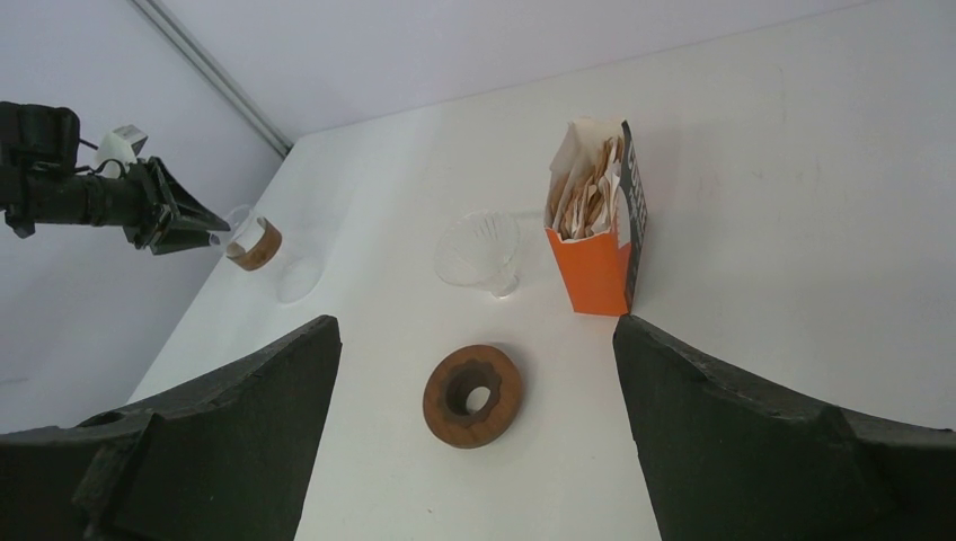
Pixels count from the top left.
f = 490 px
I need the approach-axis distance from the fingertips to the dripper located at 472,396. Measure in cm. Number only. 12.4
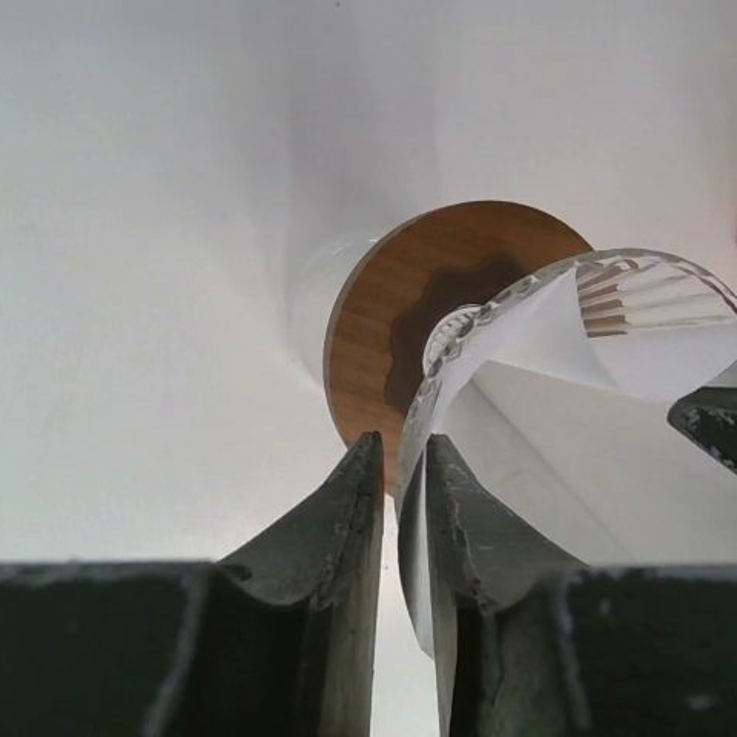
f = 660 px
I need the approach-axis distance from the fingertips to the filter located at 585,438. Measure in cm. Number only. 1.2
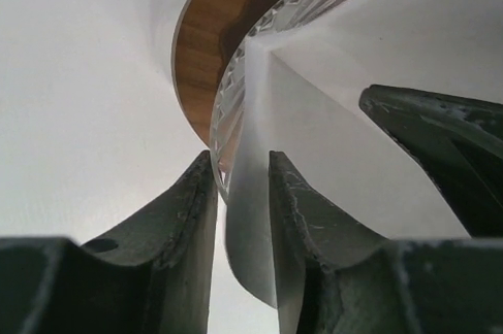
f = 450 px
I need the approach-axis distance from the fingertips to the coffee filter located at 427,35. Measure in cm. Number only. 1.6
